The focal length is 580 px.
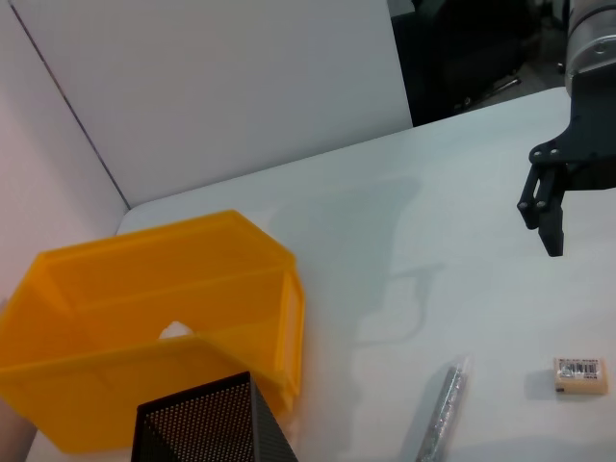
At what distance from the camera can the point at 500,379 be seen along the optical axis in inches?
16.45

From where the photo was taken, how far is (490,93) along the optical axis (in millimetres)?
1464

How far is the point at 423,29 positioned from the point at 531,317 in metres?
0.945

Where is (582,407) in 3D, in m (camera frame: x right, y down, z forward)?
(0.182, 0.113, 0.384)

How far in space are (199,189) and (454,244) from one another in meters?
0.367

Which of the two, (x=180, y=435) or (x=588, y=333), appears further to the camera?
(x=588, y=333)

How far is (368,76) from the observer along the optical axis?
2.330 ft

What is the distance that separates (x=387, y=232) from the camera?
22.99 inches

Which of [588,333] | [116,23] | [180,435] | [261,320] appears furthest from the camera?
[116,23]

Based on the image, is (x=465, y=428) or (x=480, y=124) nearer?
(x=465, y=428)

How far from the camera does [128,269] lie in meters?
0.496

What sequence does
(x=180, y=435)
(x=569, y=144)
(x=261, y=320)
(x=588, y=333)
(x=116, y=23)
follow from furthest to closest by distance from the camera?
(x=116, y=23)
(x=261, y=320)
(x=588, y=333)
(x=180, y=435)
(x=569, y=144)

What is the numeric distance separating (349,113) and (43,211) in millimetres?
372

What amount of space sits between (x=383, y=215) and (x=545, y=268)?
0.174 metres

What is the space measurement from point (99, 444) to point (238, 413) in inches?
6.58

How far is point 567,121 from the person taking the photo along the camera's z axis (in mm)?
643

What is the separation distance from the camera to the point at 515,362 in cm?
42.5

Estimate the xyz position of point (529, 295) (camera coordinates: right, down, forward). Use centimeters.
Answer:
(18.1, 4.9, 46.9)

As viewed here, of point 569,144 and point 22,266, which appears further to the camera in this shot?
point 22,266

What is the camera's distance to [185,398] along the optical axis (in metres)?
0.348

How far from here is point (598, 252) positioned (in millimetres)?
484

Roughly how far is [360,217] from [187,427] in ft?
1.045

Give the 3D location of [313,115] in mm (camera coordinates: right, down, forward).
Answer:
(15, -148, 731)
